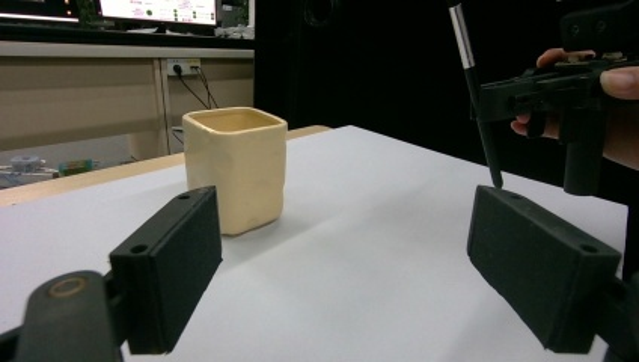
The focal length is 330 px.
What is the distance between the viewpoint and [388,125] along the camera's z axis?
4.473 feet

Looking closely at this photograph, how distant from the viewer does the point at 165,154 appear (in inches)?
67.72

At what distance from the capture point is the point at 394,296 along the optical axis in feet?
0.904

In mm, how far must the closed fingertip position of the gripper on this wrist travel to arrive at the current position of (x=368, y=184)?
366

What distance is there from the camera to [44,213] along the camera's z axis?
1.104 ft

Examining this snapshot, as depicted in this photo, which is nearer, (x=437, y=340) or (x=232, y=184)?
(x=437, y=340)

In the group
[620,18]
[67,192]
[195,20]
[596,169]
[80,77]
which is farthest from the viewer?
[195,20]

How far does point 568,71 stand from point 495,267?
24.3cm

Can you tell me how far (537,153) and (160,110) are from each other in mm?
1612

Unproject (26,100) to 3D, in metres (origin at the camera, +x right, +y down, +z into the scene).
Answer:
(-1.136, -0.313, 1.258)

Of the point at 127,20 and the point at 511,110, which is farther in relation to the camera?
the point at 127,20

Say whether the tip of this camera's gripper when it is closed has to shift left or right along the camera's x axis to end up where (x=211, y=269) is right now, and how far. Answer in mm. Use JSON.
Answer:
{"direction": "left", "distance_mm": 39}

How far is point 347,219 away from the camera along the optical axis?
15.05 inches

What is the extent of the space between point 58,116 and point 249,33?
1056 millimetres

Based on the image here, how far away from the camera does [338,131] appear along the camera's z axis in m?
0.712

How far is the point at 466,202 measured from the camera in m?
0.452

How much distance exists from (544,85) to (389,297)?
197 mm

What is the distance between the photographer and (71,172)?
1671 millimetres

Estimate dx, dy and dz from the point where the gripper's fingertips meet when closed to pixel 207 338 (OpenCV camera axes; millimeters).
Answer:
(-86, 100, 109)

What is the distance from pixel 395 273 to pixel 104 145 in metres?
2.248

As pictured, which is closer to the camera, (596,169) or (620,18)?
(620,18)

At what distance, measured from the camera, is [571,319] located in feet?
0.218

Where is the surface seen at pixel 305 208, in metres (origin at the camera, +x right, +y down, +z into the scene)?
(-0.017, 0.033, 0.395)

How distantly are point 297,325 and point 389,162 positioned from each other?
1.259ft

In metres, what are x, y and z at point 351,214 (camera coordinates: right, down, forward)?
(0.039, 0.040, 0.393)

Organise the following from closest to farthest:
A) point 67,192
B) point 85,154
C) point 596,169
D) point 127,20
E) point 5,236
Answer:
point 596,169
point 5,236
point 67,192
point 127,20
point 85,154

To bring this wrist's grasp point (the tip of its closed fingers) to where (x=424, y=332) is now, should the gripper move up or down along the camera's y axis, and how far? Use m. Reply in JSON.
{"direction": "down", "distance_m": 0.106}
